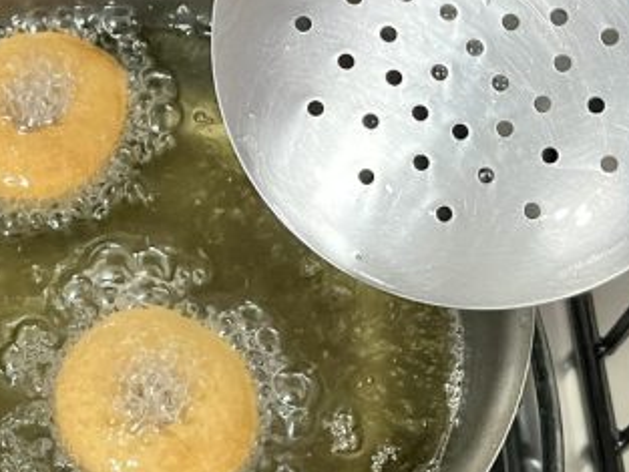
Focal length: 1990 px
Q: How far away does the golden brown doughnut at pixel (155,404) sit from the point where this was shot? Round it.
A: ~46cm
